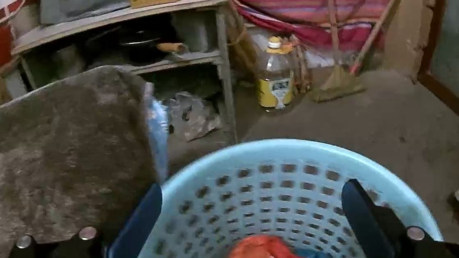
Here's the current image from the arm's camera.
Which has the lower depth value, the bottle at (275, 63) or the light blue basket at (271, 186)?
light blue basket

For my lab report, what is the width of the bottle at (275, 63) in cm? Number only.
14.9

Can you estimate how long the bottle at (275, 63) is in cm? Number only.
32.2

